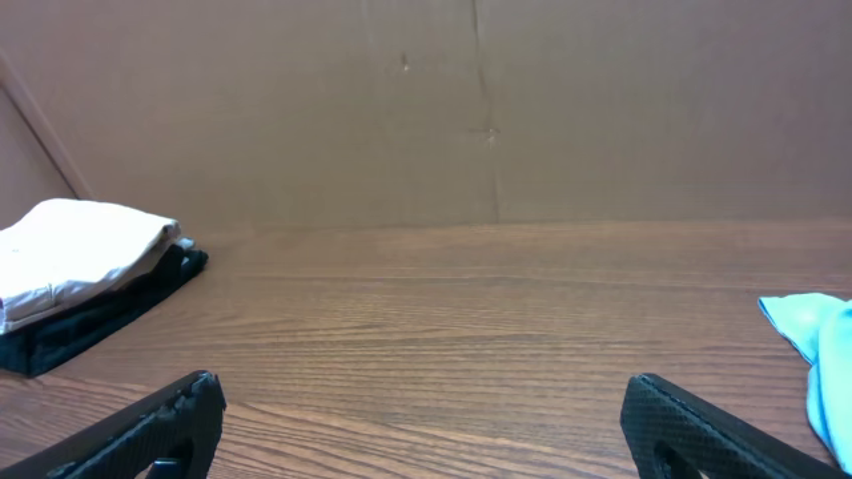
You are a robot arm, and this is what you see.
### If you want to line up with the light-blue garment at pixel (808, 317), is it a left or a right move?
Measured against the claw, the light-blue garment at pixel (808, 317) lies right.

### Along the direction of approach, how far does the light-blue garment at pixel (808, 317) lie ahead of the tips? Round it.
The approach-axis offset between the TCP and the light-blue garment at pixel (808, 317) is 22 cm.

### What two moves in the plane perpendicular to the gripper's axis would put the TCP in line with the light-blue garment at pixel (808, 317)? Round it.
Aligning the claw with the light-blue garment at pixel (808, 317) in gripper coordinates takes 32 cm to the right and 14 cm down.

